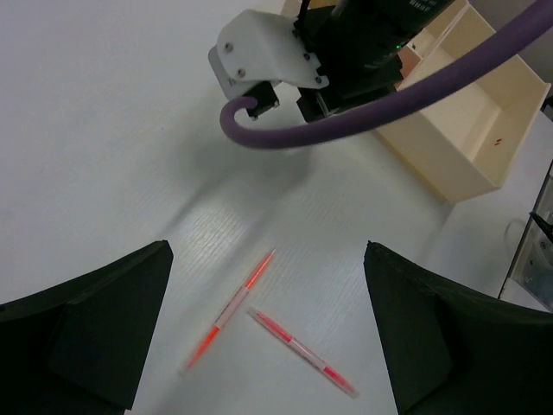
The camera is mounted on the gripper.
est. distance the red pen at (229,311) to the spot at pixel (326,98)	23 centimetres.
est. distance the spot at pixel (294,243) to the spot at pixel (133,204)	18 centimetres.
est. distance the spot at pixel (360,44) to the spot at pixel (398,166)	26 centimetres.
